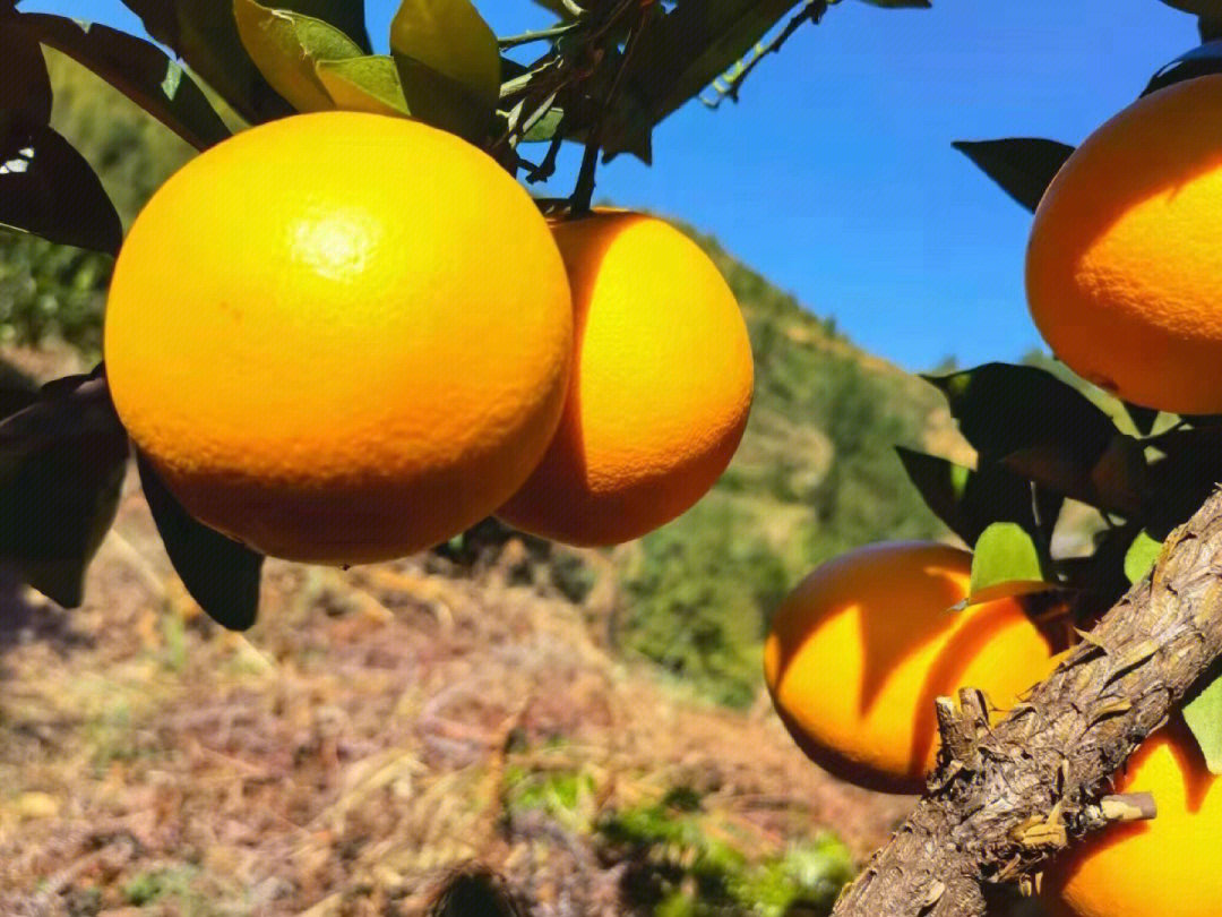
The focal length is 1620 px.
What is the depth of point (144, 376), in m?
0.250
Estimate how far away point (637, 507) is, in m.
0.299
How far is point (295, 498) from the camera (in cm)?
25.0
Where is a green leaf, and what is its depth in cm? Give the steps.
Pixel: (136, 75)
Opposite edges: (24, 14), (229, 134)
Span in the image = sqrt((229 - 24)^2 + (134 - 14)^2) = 238 px
Actual span ≈ 4.5 cm
Depth = focal length * actual span / span in the image = 1620 * 4.5 / 238 = 30.6 cm
